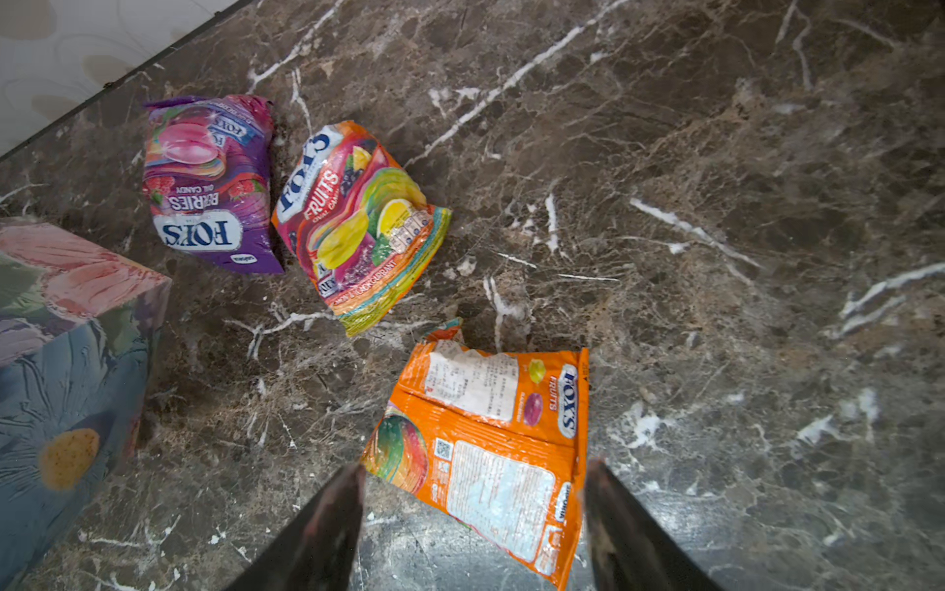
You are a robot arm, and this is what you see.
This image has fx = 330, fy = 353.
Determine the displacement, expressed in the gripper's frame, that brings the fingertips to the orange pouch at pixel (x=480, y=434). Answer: 5 mm to the right, then 73 mm down, then 81 mm forward
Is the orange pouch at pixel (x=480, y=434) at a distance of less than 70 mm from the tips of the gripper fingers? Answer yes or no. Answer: no
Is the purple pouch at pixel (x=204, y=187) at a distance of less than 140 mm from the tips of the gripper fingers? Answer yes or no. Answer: no
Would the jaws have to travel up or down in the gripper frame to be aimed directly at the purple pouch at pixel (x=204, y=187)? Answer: up
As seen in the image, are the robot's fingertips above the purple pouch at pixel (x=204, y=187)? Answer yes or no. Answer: no
